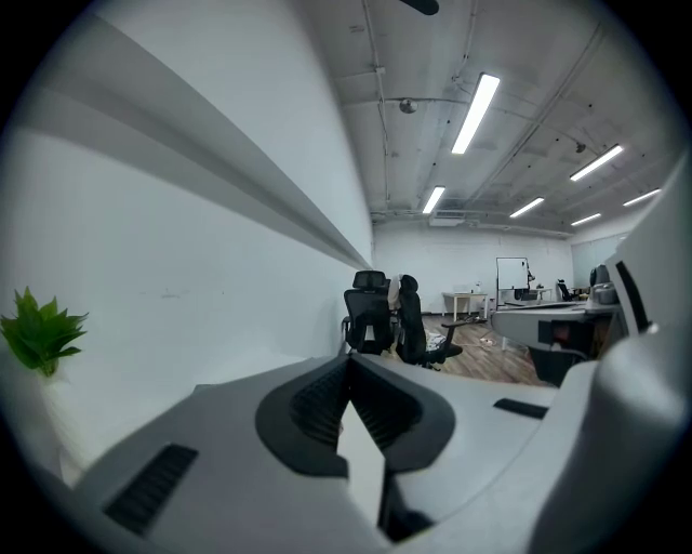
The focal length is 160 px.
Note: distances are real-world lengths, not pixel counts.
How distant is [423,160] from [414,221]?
2.647 meters

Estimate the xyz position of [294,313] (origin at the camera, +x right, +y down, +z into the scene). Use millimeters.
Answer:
(-295, 208, 900)

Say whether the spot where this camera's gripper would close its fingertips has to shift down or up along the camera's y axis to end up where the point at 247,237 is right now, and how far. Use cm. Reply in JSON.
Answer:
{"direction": "up", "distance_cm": 20.2}

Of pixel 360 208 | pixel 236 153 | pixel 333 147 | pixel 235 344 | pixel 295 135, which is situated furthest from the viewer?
pixel 360 208

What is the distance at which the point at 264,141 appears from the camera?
15.17 inches

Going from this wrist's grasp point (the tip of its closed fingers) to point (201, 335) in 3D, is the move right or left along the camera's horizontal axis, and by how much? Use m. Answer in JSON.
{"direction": "left", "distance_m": 0.427}

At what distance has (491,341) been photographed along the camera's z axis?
2.304 meters

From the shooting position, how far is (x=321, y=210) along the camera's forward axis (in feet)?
2.871

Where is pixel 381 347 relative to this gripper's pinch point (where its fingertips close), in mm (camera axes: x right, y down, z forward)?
(354, 685, 1490)

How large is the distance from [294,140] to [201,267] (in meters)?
0.606

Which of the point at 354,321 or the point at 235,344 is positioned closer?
the point at 235,344

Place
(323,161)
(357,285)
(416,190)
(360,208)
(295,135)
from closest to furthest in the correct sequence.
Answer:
(295,135), (323,161), (357,285), (360,208), (416,190)

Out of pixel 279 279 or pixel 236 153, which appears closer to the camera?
pixel 236 153

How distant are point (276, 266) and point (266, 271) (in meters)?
0.072

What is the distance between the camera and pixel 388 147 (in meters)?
2.192

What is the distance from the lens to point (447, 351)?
1.244m

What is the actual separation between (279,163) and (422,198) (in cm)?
428.7

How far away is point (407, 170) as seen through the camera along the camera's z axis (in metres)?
2.750

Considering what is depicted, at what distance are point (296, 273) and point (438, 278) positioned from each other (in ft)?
16.279

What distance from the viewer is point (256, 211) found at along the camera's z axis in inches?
23.29

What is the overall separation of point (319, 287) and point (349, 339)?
76.4 cm

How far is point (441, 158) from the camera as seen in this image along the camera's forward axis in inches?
94.52

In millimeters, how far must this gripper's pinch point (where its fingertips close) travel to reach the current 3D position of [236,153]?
610

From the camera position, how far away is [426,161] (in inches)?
96.25

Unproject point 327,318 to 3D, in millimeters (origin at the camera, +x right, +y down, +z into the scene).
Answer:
(-169, 370, 1413)

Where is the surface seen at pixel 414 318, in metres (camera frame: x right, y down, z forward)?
(0.591, 0.362, 1.331)

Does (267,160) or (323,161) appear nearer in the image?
(267,160)
